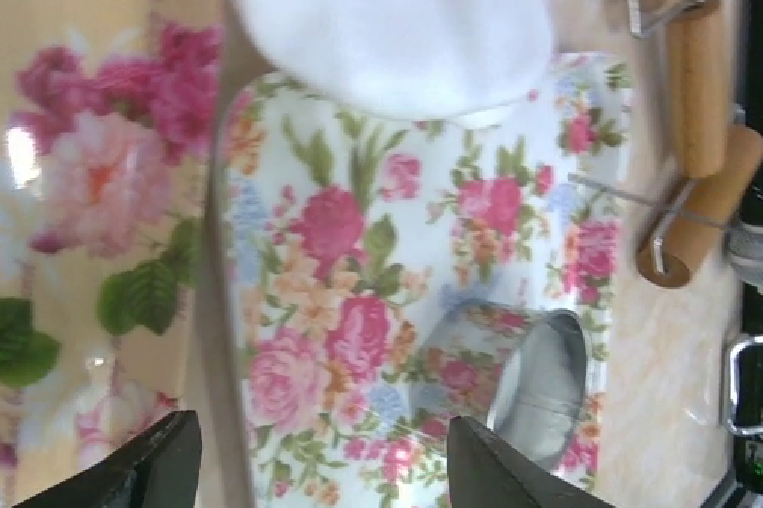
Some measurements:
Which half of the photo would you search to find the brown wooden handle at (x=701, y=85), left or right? Right
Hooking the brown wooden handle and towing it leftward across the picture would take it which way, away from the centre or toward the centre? Toward the centre
